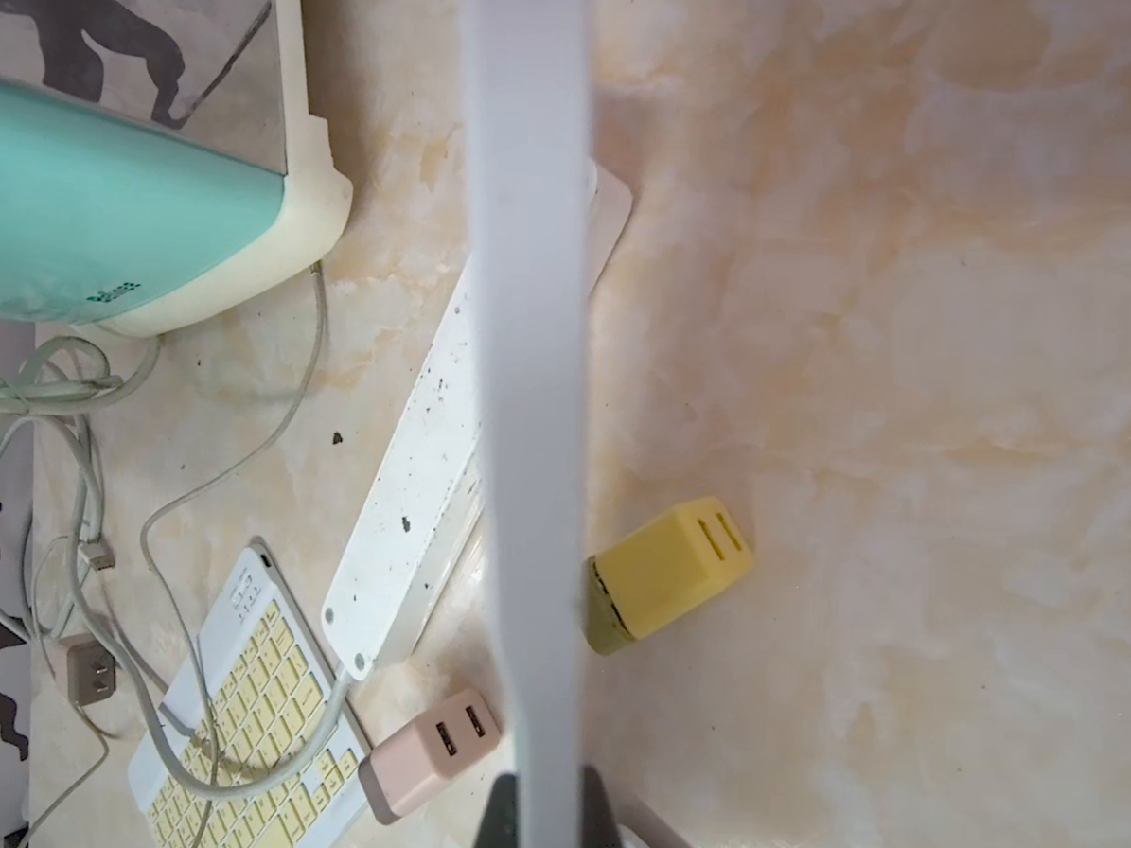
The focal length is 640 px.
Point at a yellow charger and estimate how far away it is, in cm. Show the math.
Location: (665, 572)
Edges: (633, 533), (682, 616)
Size in the image = √((682 - 633)² + (616 - 533)²) = 96 px
True size ≈ 2.8 cm
Depth = focal length · true size / size in the image = 640 · 2.8 / 96 = 18.7 cm
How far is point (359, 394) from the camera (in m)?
0.32
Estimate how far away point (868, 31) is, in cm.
18.7
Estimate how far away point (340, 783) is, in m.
0.33
